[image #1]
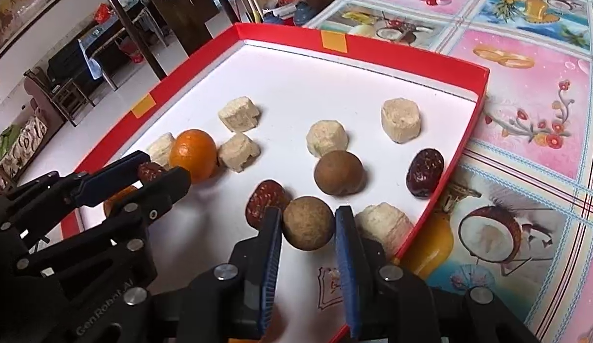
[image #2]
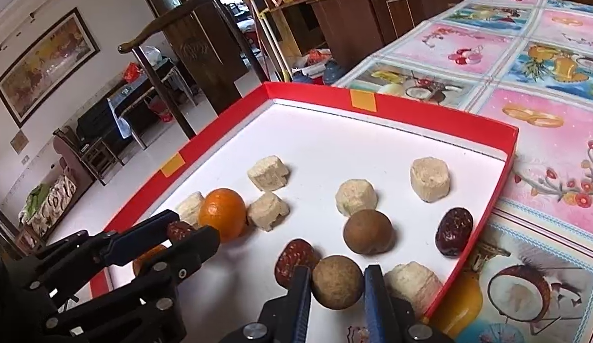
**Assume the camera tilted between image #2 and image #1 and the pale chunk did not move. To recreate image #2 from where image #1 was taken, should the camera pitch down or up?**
Up.

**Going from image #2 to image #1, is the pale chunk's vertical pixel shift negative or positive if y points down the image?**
Negative.

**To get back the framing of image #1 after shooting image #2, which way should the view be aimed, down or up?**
Down.

